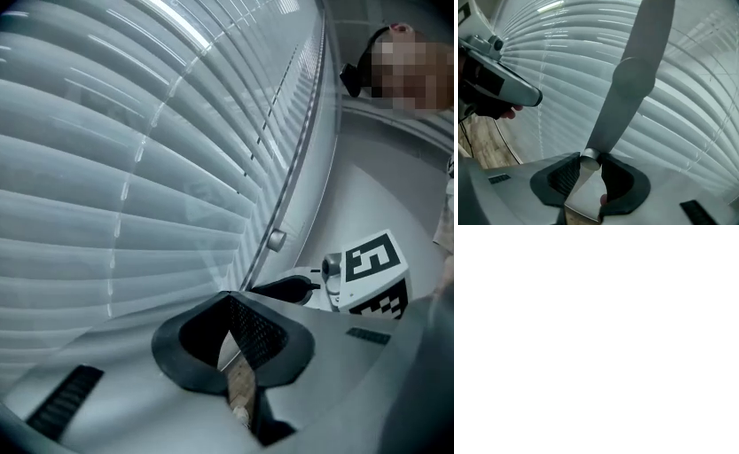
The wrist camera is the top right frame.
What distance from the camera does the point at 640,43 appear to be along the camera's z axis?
5.1cm

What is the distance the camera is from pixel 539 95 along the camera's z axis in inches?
3.39

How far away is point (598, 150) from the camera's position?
0.322 feet

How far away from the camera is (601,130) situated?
0.289 feet

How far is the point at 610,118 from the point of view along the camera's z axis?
0.081 meters

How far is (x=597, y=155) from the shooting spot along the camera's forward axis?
0.095 m

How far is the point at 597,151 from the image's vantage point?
0.319 feet

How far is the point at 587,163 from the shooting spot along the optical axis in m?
0.098

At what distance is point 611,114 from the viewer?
0.258ft

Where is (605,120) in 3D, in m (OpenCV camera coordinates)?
(0.007, 0.008, 0.082)
